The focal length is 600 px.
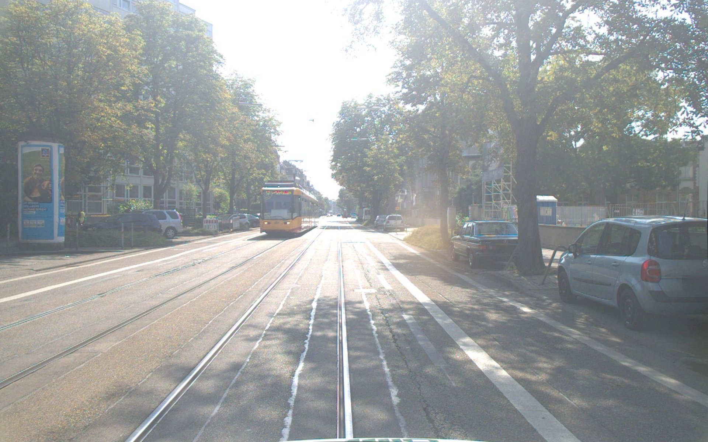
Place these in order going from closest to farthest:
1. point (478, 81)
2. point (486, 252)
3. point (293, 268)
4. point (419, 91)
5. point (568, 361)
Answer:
1. point (568, 361)
2. point (293, 268)
3. point (486, 252)
4. point (478, 81)
5. point (419, 91)

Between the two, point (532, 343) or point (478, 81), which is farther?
point (478, 81)

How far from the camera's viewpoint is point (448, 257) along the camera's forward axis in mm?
22164

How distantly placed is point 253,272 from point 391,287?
4.18 meters

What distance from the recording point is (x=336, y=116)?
76.5 meters

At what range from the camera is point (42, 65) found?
21.3 meters

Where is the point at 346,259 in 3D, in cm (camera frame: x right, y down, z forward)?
(-41, 129, 1897)

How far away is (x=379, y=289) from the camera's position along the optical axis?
11.8 metres

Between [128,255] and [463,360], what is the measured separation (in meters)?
18.2

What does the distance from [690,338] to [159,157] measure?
35724 mm

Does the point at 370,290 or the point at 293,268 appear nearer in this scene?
the point at 370,290

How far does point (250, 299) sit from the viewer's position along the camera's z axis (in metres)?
10.2

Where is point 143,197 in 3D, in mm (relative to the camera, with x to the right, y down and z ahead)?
(-22415, -1951, 61742)

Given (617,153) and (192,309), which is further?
(617,153)

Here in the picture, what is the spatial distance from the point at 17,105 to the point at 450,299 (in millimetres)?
22879

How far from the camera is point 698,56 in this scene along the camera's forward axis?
11.9 m

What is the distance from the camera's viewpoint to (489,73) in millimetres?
15346

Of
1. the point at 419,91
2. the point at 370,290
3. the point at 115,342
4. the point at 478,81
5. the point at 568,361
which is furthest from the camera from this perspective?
the point at 419,91

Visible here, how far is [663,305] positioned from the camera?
8.18 m

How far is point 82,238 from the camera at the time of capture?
25.4 m

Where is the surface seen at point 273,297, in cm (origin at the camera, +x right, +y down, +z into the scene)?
(-155, 136, 1063)

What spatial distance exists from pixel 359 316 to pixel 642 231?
170 inches

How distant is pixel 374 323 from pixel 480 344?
1.76 meters
